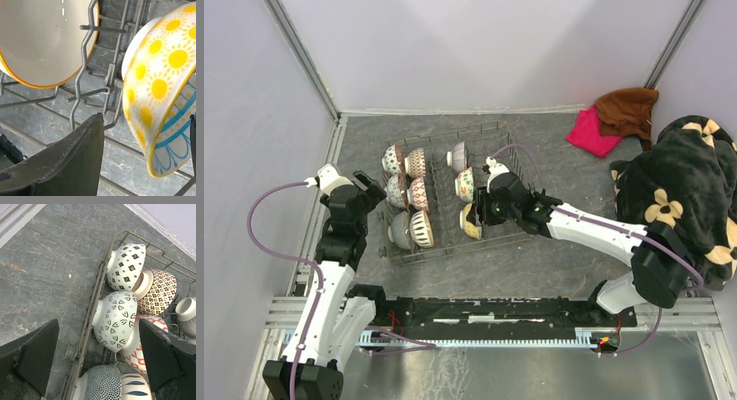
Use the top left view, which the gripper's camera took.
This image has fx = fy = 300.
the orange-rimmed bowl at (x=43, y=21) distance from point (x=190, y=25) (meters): 0.17
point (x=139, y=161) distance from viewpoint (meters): 0.30
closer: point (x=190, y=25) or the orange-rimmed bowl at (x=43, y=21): point (x=190, y=25)
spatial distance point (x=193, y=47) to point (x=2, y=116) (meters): 0.33
